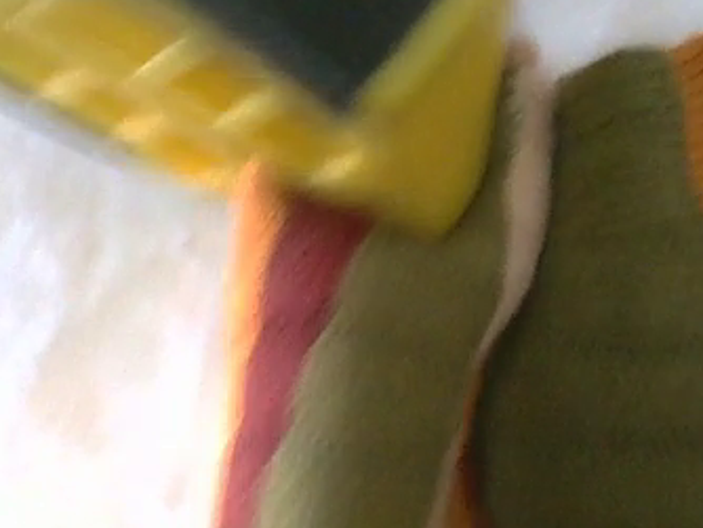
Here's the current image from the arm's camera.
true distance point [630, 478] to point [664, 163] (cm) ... 4.3
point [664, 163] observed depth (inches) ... 4.6
